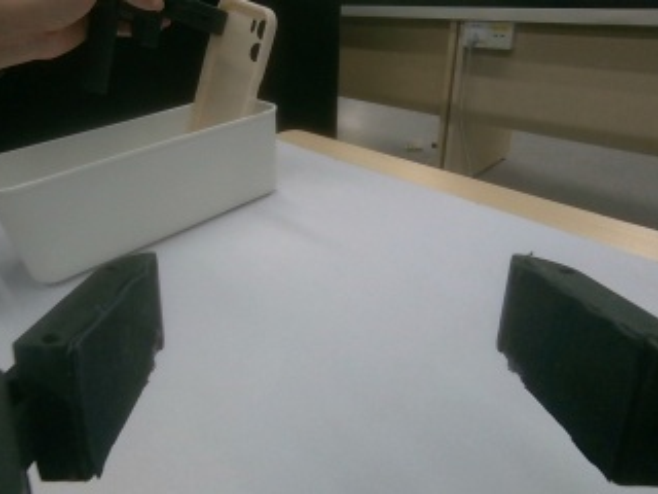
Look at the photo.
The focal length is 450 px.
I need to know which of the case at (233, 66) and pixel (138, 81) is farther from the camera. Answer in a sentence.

Between the case at (233, 66) and pixel (138, 81), the greater distance from the camera belongs to pixel (138, 81).

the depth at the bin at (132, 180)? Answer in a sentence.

By my estimate, the bin at (132, 180) is 36.7 cm from the camera.

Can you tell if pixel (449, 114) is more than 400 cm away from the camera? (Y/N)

N.

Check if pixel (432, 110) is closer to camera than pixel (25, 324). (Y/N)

N.

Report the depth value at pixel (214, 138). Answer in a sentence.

The camera depth at pixel (214, 138) is 41.0 cm.

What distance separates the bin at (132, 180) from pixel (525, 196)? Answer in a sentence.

The distance from the bin at (132, 180) to pixel (525, 196) is 40.2 cm.

